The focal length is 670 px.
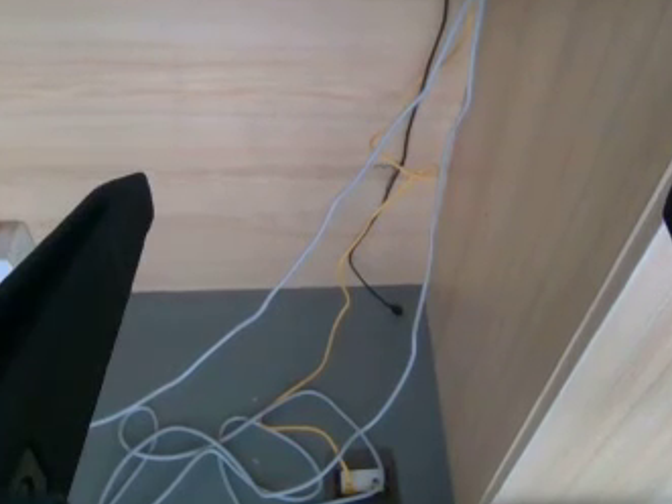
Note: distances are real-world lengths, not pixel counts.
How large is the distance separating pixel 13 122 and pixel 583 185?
840 millimetres

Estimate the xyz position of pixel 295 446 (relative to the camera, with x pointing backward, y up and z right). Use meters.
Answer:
(-1.179, -0.329, -0.067)

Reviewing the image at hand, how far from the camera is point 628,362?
1.929 feet

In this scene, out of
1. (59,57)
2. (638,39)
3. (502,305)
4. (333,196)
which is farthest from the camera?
(333,196)

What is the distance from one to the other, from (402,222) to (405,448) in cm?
38.8

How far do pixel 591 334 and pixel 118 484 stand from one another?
2.853 ft

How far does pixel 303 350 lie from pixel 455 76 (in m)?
0.587

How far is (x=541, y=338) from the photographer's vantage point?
2.309 ft

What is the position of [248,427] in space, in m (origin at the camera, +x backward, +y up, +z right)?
(-1.197, -0.302, -0.149)

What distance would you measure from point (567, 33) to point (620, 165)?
166 millimetres

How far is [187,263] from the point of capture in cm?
130.1

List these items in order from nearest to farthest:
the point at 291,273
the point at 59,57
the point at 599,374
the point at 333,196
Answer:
the point at 599,374
the point at 59,57
the point at 333,196
the point at 291,273

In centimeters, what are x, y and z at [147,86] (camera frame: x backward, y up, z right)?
(-98.5, 23.8, -27.1)

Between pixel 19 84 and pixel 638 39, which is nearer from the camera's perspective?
pixel 638 39

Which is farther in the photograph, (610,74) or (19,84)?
(19,84)

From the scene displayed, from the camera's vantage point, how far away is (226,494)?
3.744 ft

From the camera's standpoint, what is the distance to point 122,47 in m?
0.935

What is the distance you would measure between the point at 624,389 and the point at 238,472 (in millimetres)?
718

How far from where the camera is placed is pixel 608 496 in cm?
88.6

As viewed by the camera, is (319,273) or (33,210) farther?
(319,273)

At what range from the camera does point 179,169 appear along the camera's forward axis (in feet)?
3.644

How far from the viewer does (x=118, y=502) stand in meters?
1.137

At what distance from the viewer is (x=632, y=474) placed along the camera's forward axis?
82.2 centimetres
